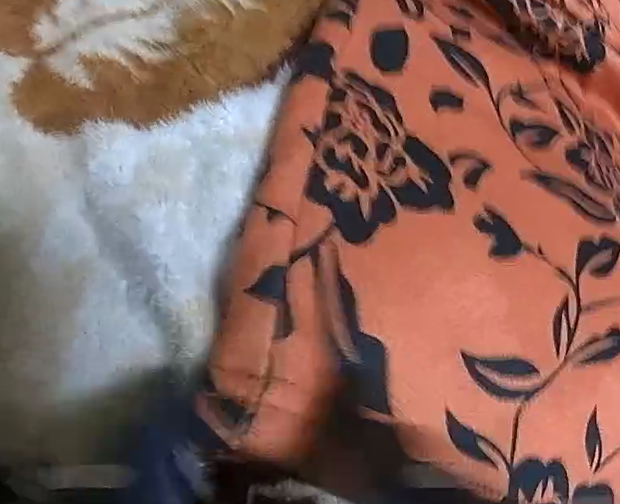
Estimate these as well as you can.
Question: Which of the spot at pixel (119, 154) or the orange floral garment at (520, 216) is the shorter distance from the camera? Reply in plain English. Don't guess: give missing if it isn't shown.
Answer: The spot at pixel (119, 154) is the nearer one.

